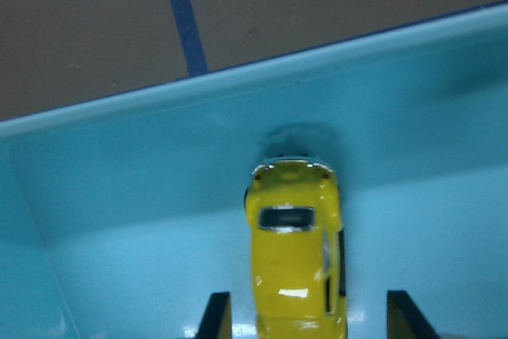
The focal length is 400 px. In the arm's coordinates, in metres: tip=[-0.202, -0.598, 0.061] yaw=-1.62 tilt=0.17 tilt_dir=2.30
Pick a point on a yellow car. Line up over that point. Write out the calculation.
Yellow car: at (292, 196)
Spot straight below the gripper: (310, 280)
Error right in the picture ≈ -0.008 m
Error up in the picture ≈ 0.040 m
Picture right, in the arm's axes = (cos(yaw), sin(yaw)) = (cos(-1.62), sin(-1.62)) = (-0.049, -0.999)
Picture up, in the arm's axes = (-sin(yaw), cos(yaw)) = (0.999, -0.049)
Move = error right × picture right + error up × picture up = -0.008 × (-0.049, -0.999) + 0.040 × (0.999, -0.049) = (0.040, 0.006) m
Goal = tip + move = (-0.202, -0.598) + (0.040, 0.006) = (-0.162, -0.592) m
Length of the move = √(0.040² + 0.006²) = 0.040 m
Lined up already (within 0.02 m)? 0.040 ≥ 0.02, so no
